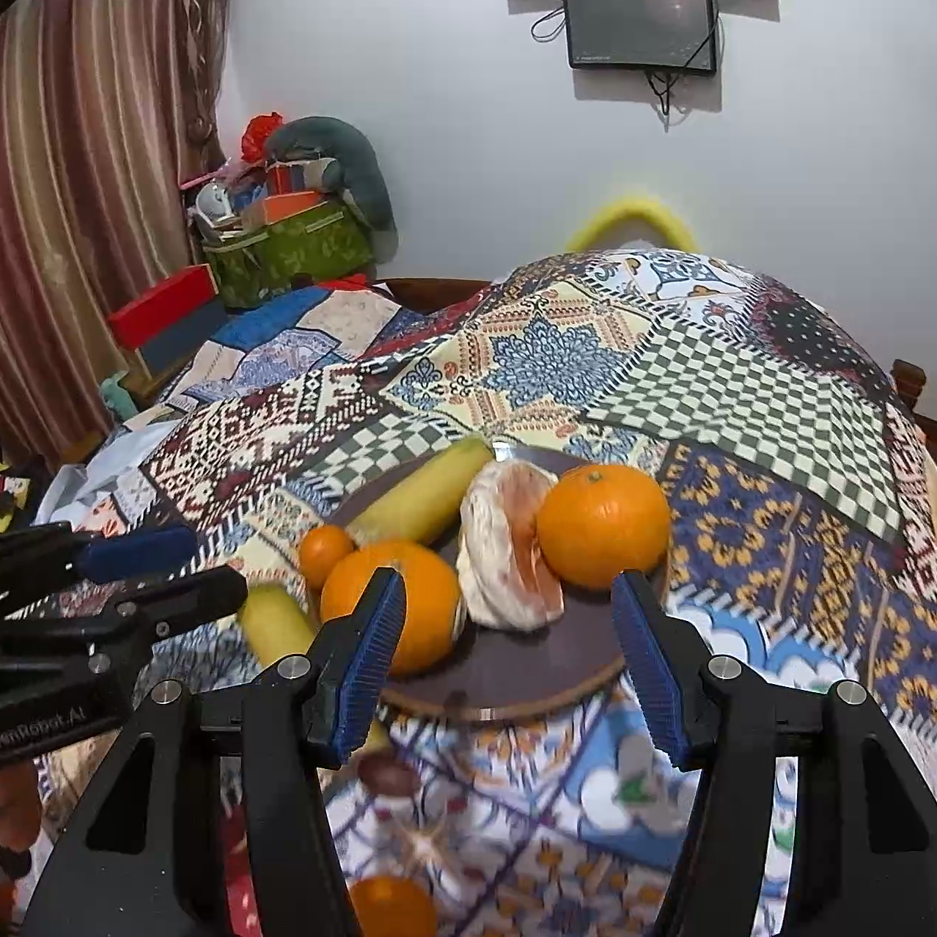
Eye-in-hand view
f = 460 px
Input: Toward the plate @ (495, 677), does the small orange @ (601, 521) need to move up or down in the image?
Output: down
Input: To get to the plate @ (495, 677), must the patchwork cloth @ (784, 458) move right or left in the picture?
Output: left
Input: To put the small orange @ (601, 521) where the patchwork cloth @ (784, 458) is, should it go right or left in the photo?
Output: right
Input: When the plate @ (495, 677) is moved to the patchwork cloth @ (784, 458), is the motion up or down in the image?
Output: up
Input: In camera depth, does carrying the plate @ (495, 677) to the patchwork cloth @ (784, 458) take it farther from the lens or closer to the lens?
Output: farther
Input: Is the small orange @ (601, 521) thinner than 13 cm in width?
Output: Yep.
